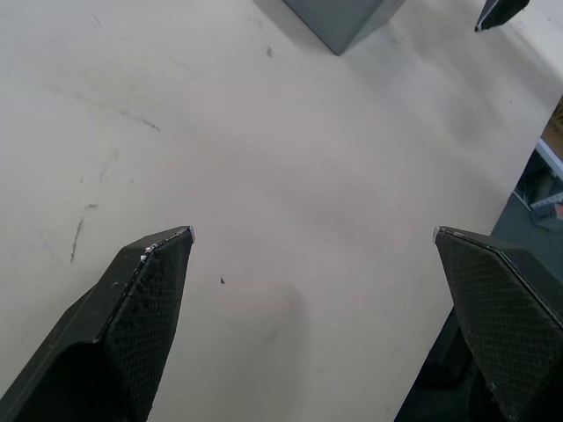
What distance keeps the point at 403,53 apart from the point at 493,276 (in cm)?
20.2

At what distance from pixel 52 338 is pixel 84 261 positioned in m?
0.054

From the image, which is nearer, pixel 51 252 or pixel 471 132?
pixel 51 252

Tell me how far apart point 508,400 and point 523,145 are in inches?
9.99

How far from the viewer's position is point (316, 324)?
0.425 ft

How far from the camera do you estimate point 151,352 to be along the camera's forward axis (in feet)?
0.230

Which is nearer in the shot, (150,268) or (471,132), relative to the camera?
(150,268)

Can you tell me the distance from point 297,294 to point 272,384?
0.106 ft

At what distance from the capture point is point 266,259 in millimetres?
130

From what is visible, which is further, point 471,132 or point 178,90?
point 471,132

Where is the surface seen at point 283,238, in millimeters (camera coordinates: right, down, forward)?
(1, 12, 138)

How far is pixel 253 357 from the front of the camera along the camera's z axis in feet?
0.371

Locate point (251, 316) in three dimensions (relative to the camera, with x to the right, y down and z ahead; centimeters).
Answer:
(-1.0, 3.7, 11.9)

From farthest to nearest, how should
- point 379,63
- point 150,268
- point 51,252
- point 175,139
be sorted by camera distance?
point 379,63
point 175,139
point 51,252
point 150,268

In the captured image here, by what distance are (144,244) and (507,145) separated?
264mm

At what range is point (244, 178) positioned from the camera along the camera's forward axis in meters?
0.141

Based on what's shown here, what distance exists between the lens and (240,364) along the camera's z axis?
109 mm

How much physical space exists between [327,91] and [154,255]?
142 mm

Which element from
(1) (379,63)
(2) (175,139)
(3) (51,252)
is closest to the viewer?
(3) (51,252)

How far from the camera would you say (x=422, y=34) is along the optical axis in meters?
0.254

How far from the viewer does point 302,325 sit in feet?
0.416

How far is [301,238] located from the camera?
141 millimetres

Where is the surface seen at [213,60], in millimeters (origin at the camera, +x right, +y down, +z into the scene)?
(-31, -69, 160)
